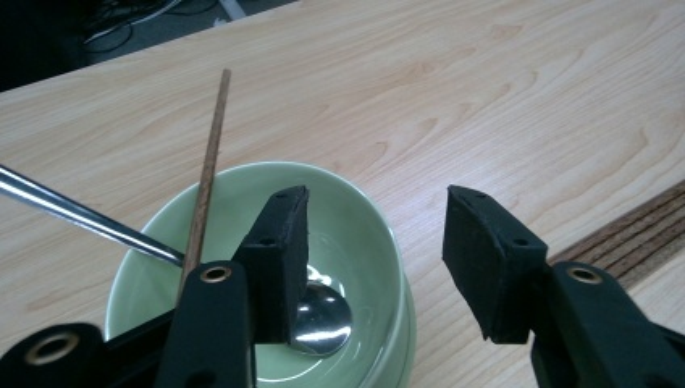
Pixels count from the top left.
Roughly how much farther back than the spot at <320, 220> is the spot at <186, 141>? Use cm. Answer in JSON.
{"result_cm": 9.2}
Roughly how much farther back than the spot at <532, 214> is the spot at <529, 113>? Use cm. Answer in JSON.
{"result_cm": 5.4}
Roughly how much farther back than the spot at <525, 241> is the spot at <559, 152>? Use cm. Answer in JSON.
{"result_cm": 19.3}
